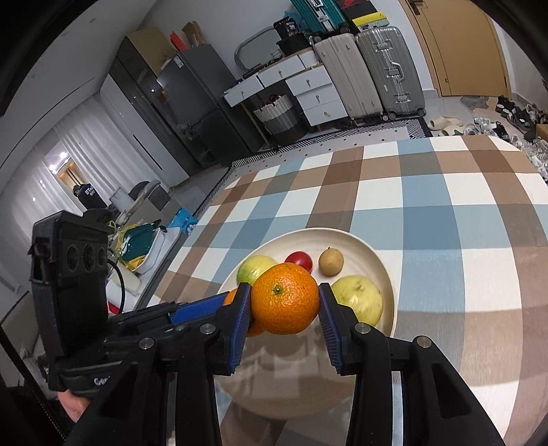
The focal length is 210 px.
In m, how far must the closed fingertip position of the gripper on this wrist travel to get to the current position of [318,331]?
0.078

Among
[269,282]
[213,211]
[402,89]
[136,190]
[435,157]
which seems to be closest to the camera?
[269,282]

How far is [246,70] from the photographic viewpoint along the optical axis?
5.987 feet

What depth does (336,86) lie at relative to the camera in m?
1.323

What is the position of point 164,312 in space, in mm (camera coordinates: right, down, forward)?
(-102, 63, 151)

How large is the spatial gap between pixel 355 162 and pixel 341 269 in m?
0.218

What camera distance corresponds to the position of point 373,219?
23.9 cm

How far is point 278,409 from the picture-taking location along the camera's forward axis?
13.0 centimetres

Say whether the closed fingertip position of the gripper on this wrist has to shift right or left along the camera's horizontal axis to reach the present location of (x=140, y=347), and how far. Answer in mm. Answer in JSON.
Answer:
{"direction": "left", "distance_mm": 58}

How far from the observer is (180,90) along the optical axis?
5.616 ft

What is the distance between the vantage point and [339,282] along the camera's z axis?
15.5 cm

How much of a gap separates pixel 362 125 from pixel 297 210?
1.605 meters

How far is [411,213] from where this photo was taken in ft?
0.706

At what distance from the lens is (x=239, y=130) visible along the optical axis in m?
2.025

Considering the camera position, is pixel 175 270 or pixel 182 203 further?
pixel 182 203

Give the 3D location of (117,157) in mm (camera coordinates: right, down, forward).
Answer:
(-2911, -1400, 2619)

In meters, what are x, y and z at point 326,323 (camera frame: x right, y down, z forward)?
(0.020, 0.041, 0.094)

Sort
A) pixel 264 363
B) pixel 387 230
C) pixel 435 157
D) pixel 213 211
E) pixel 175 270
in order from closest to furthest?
1. pixel 264 363
2. pixel 387 230
3. pixel 435 157
4. pixel 175 270
5. pixel 213 211

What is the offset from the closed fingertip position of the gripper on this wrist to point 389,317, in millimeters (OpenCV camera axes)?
(81, 25, 11)

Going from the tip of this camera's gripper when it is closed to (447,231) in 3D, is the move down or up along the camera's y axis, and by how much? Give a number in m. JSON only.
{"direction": "up", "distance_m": 0.043}

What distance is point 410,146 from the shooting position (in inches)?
11.59

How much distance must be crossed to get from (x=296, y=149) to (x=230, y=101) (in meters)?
0.852

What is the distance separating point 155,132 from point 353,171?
3.393 metres

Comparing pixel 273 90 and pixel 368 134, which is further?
pixel 273 90

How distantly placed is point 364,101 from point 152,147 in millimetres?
3215

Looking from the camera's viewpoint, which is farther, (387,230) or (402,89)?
(402,89)
